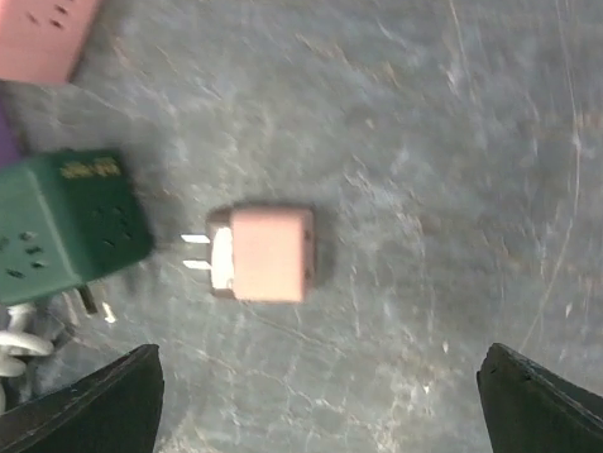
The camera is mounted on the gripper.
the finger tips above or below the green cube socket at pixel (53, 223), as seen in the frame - Below.
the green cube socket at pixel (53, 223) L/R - Left.
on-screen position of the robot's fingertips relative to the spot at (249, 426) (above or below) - Above.
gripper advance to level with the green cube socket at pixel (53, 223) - 84 mm.
